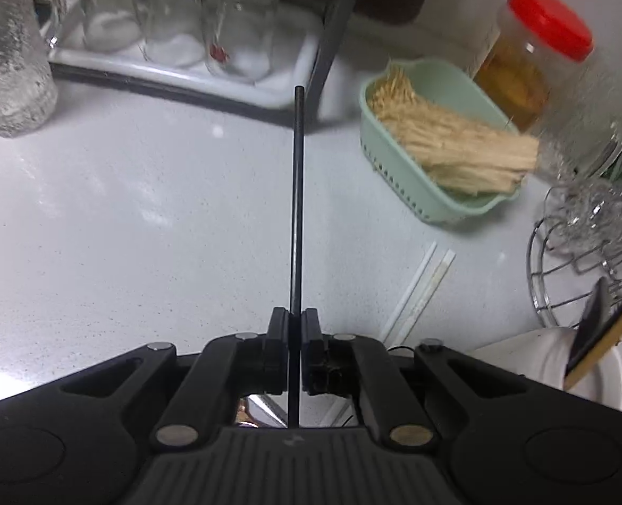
[INFO] estimated depth of the spot at pixel <273, 205> (centimetres): 30.0
[INFO] sensor-to-spot at pixel <523, 292> distance (centimetres): 33.1
[INFO] sensor-to-spot at pixel <59, 3> distance (centimetres): 23.8
